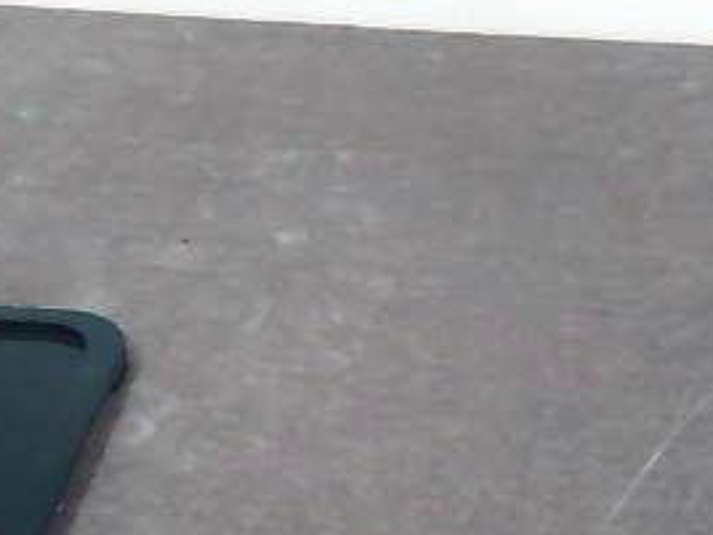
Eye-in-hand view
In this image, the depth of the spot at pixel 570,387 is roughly 385 millimetres.
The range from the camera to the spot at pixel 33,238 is 461 millimetres.
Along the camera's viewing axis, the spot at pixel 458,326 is 417 millimetres out.
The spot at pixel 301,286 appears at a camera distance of 438 millimetres.
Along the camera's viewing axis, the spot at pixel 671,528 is 323 millimetres out.
